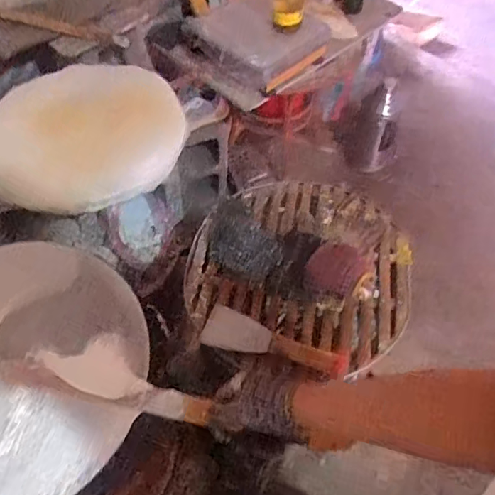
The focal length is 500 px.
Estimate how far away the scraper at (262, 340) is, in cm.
78.4
